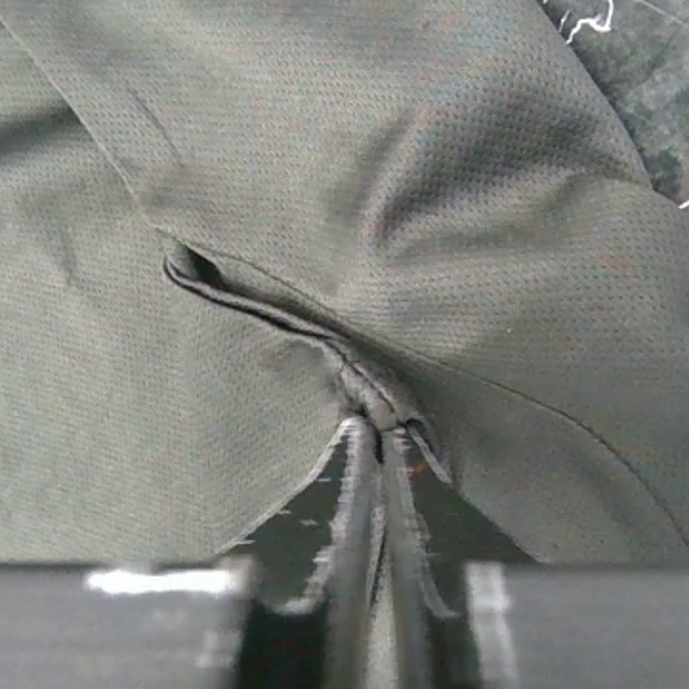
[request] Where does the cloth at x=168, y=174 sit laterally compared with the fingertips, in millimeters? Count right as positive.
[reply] -45
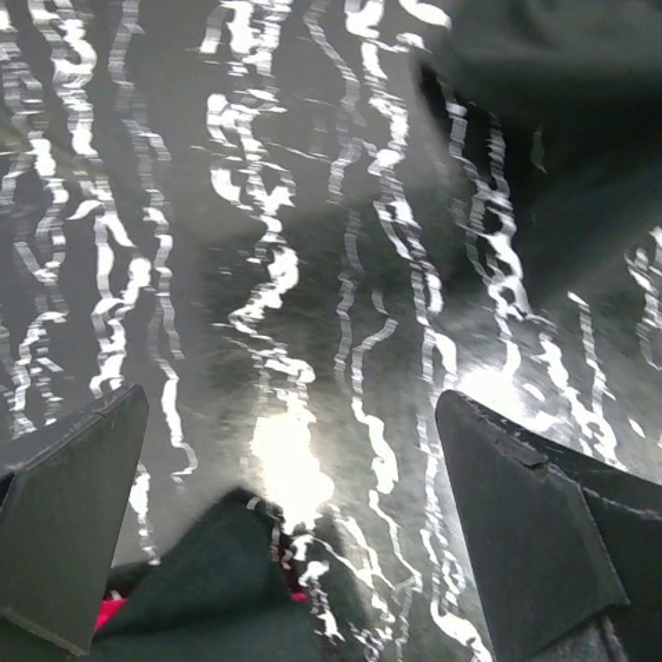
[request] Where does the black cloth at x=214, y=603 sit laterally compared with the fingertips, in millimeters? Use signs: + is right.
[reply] -48
